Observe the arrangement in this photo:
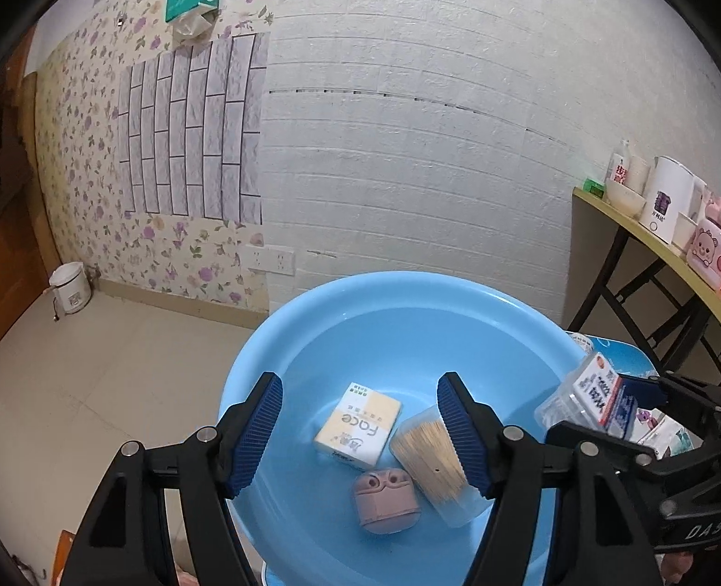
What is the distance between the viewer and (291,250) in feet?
2.846

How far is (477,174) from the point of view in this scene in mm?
664

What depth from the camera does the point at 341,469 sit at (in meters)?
0.177

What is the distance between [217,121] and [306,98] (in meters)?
0.279

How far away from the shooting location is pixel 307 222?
809 millimetres

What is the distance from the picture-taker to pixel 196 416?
78.3 cm

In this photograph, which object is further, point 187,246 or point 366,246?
point 187,246

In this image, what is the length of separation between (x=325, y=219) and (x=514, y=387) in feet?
2.268

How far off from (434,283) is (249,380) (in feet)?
0.565

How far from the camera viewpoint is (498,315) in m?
0.233

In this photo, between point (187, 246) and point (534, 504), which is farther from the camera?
point (187, 246)

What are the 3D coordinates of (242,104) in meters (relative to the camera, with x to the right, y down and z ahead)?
(-0.327, -0.527, 0.618)

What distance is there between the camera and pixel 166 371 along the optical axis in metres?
0.887

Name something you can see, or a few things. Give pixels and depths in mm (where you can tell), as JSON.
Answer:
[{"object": "blue basin", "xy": [407, 295], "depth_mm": 243}, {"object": "yellow-and-white Face packet", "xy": [358, 424], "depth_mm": 194}, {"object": "pink earbud case", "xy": [385, 501], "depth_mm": 139}, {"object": "small rice cooker", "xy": [71, 288]}]

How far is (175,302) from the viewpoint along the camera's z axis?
107.2cm

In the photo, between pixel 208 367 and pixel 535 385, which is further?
pixel 208 367

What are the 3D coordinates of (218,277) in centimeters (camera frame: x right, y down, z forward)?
(-52.8, -5.9, 97.0)

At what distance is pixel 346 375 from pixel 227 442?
0.161 m
